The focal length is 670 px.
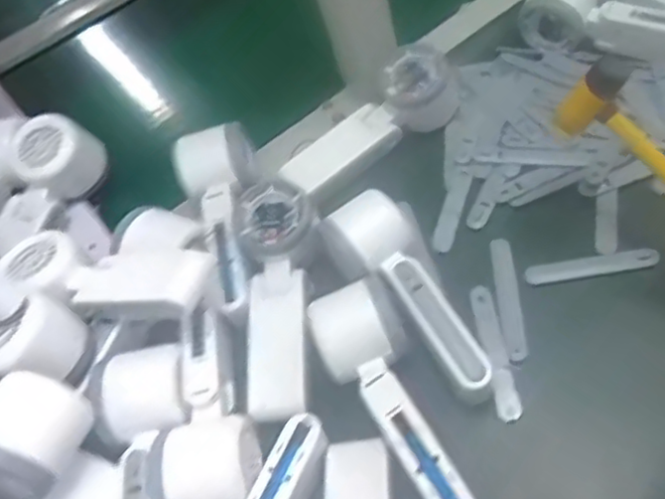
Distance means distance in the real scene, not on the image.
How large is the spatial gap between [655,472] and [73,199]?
0.47 meters

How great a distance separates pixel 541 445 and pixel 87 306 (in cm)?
30.7

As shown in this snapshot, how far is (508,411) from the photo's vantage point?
1.418ft

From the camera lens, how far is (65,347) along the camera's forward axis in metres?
0.46

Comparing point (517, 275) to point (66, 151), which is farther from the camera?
point (66, 151)

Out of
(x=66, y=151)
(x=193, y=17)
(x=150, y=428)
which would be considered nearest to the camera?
(x=150, y=428)

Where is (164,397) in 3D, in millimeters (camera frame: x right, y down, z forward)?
(-104, 92, 442)

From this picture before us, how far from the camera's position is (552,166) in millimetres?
510

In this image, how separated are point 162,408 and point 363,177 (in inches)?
8.72

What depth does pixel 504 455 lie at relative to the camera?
42.2cm

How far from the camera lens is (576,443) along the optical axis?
0.41 m

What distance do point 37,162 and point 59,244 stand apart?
3.37 inches

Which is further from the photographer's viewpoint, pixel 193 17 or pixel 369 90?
pixel 193 17

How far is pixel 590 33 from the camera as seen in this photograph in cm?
54.4

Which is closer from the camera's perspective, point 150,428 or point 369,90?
point 150,428

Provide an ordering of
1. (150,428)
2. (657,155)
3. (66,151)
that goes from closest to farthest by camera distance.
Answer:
(657,155), (150,428), (66,151)

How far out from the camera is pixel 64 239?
1.631 ft

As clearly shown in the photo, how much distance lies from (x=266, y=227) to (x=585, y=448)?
26.0cm

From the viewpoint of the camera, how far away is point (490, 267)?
0.48 m

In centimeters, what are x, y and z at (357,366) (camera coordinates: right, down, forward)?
(1.7, 7.4, 43.1)

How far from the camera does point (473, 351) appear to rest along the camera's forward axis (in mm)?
415

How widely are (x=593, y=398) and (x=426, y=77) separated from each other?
0.27m

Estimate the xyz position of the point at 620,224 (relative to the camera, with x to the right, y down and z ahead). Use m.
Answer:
(0.215, -0.019, 0.476)
